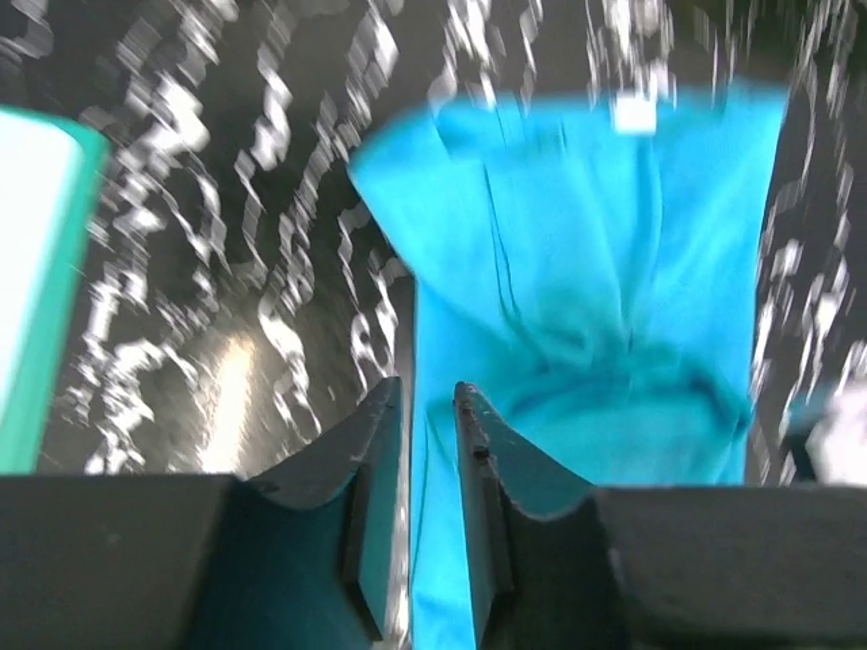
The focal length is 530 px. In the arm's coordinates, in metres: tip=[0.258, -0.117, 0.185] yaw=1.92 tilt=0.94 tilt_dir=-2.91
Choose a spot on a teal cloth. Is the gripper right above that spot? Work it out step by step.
Teal cloth: at (579, 253)
Where the gripper would land: (385, 378)
Offset right in the picture ≈ 0.115 m
Offset up in the picture ≈ 0.077 m
Picture right, in the arm's axes = (cos(yaw), sin(yaw)) = (cos(1.92), sin(1.92)) = (-0.342, 0.940)
Picture up, in the arm's axes = (-sin(yaw), cos(yaw)) = (-0.940, -0.342)
Move = offset right × picture right + offset up × picture up = 0.115 × (-0.342, 0.940) + 0.077 × (-0.940, -0.342) = (-0.112, 0.082) m
Goal = tip + move = (0.258, -0.117) + (-0.112, 0.082) = (0.146, -0.035) m
Distance to move = √((-0.112)² + 0.082²) = 0.139 m
Lined up (within 0.02 m)? 0.139 ≥ 0.02, so no
